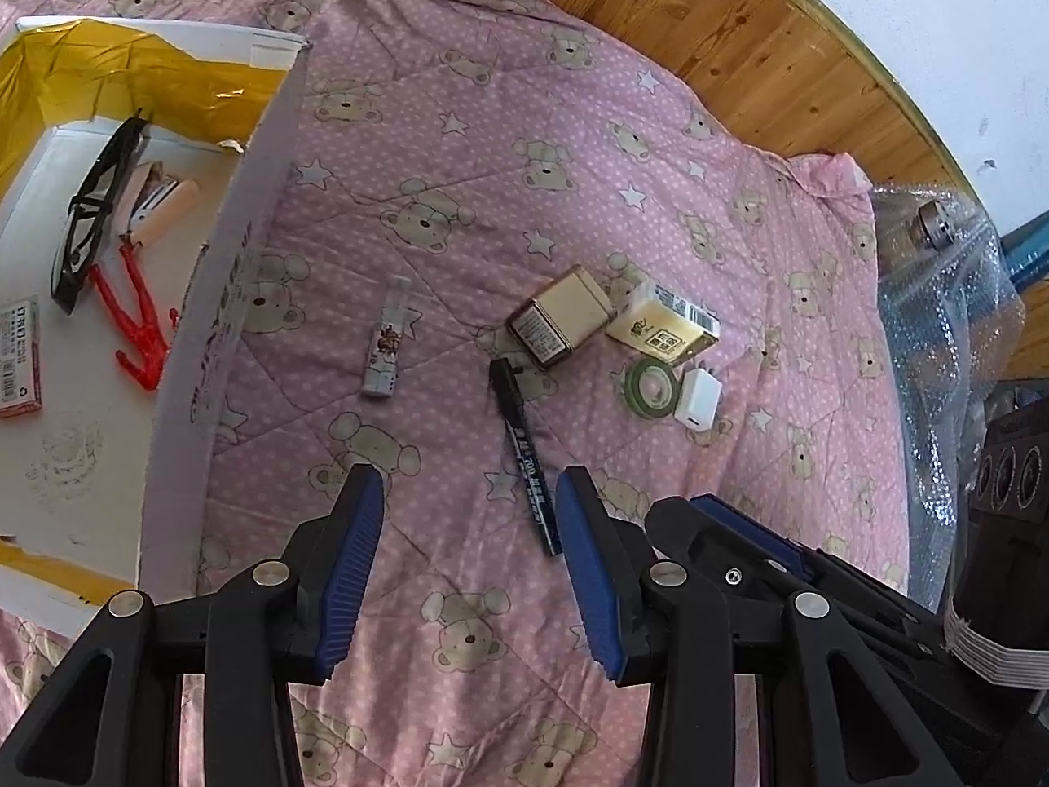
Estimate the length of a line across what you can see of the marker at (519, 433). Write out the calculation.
Actual size ≈ 13.5 cm
Edge pixels: (496, 359), (558, 554)
Apparent size = √((558 - 496)² + (554 - 359)²) = 205 px
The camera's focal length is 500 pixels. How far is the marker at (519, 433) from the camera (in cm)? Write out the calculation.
Depth = focal length · actual size / apparent size = 500 · 13.5 / 205 = 32.9 cm
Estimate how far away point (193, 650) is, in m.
0.063
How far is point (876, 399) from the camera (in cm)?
48.2
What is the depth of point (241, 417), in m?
0.271
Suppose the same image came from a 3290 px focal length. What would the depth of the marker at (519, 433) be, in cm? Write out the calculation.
Depth = focal length · actual size / apparent size = 3290 · 13.5 / 205 = 216.7 cm
